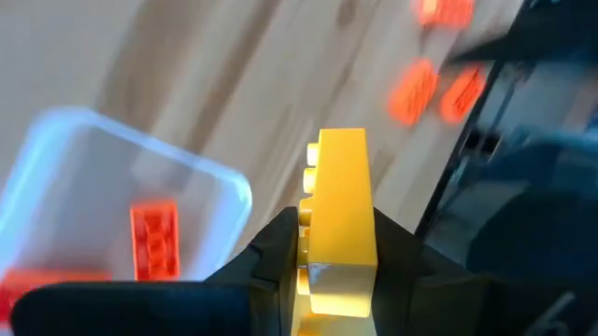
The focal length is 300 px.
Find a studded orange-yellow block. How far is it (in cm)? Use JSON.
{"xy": [337, 210], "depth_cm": 9.0}
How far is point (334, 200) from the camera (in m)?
0.094
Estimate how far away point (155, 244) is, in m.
0.239
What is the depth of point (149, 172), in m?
0.245
